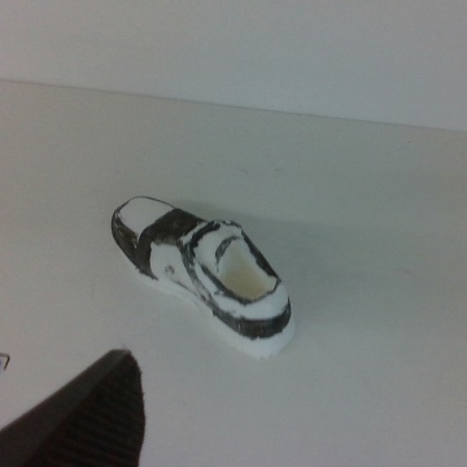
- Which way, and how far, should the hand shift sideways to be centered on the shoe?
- Left by 70 mm
